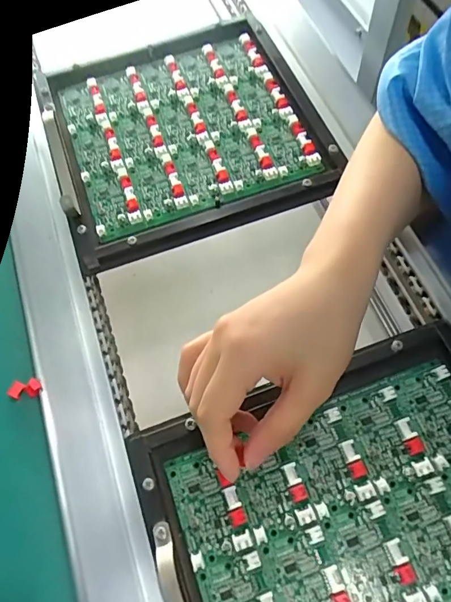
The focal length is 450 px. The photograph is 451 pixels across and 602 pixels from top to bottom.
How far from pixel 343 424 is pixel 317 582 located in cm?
9.1

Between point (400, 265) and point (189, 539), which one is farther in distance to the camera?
point (400, 265)

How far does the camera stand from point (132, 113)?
0.375m

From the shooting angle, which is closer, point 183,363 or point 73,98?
point 183,363

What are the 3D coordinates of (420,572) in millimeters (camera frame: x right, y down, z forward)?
(111, 155, 254)

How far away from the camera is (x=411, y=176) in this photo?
0.885 ft

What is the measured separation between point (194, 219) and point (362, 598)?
0.882 feet

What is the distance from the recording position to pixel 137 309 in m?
0.426

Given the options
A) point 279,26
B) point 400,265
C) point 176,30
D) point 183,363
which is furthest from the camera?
point 176,30

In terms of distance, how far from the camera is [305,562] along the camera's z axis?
259 millimetres

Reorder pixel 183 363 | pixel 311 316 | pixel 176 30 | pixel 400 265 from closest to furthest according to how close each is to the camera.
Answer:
pixel 311 316 → pixel 183 363 → pixel 400 265 → pixel 176 30

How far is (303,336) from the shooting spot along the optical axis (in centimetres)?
22.1

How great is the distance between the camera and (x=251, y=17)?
390 mm

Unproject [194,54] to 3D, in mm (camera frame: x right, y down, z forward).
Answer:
(-27, -214, 387)

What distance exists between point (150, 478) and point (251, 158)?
0.822 feet

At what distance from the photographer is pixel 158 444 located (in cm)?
28.0

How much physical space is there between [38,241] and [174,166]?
12.0cm

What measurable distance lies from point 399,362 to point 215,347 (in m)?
0.147

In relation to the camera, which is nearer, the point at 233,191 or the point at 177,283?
the point at 233,191

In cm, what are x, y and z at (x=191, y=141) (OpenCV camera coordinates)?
(-2.8, -13.0, 36.6)

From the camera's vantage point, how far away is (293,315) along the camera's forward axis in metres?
0.223

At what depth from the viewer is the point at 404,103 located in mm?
269

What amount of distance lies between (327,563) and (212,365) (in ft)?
0.465
